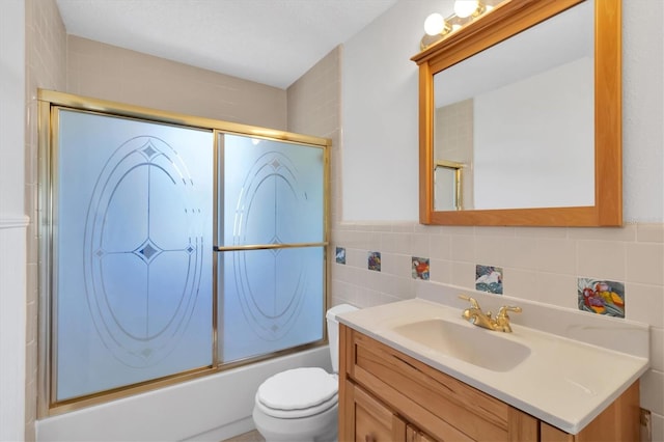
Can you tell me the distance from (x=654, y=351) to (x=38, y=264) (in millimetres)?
2211

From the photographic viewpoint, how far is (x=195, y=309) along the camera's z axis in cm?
177

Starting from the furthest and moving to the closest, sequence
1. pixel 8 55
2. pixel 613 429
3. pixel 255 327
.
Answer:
pixel 255 327 > pixel 8 55 > pixel 613 429

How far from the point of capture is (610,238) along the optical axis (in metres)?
0.93

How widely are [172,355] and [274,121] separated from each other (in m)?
1.96

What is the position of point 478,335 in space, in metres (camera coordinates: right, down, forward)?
(0.52, 0.41, 1.11)

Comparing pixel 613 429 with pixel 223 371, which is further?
pixel 223 371

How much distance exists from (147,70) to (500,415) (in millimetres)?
2733

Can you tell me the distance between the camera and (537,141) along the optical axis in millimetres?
1094

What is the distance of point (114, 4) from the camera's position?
171 cm

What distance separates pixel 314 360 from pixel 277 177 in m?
1.28

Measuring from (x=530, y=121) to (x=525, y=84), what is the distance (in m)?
0.14

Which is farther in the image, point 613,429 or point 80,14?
point 80,14

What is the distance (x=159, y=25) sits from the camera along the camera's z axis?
1886 millimetres

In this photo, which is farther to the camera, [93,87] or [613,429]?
[93,87]

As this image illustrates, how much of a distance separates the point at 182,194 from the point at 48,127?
0.61m

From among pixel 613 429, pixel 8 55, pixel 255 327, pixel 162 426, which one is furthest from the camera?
pixel 255 327

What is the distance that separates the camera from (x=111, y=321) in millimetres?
1545

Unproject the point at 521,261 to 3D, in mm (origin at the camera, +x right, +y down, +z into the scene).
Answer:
(689, 149, 1134)

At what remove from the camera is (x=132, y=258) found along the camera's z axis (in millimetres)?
1591

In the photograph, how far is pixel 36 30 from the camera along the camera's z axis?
133 cm

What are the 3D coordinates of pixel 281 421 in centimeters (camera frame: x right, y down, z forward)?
(-22, 87, 134)

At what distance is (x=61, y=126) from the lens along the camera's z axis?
4.65 feet
